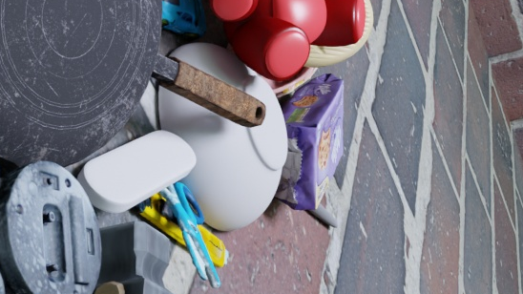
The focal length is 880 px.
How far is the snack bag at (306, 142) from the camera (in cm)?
95.4
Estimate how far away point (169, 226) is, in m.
0.716
